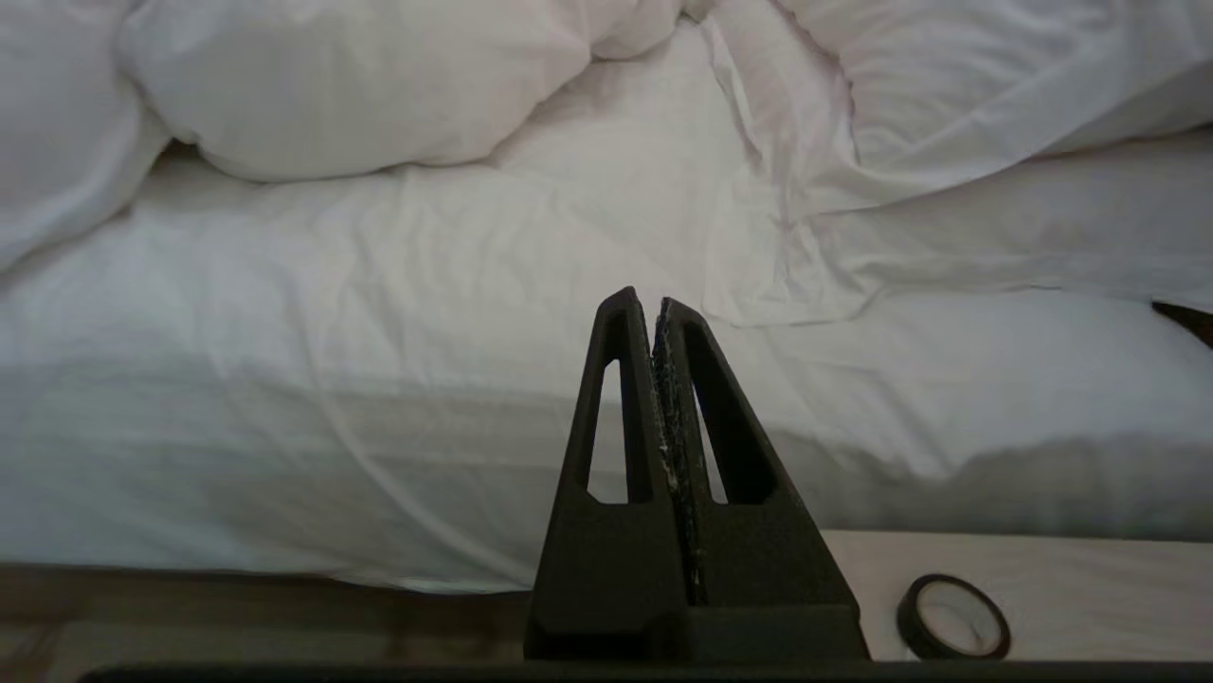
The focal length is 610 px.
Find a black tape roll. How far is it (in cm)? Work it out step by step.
Pixel: (936, 584)
Endpoints: (896, 616), (1004, 617)
Size in pixels = sqrt((1004 - 896)^2 + (617 - 616)^2) = 108 px
Real size ≈ 5.9 cm
Distance from the camera = focal length * real size / size in pixels = 610 * 5.9 / 108 = 33.3 cm
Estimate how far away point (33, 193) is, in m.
0.44
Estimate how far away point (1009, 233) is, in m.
0.46
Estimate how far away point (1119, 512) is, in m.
0.45
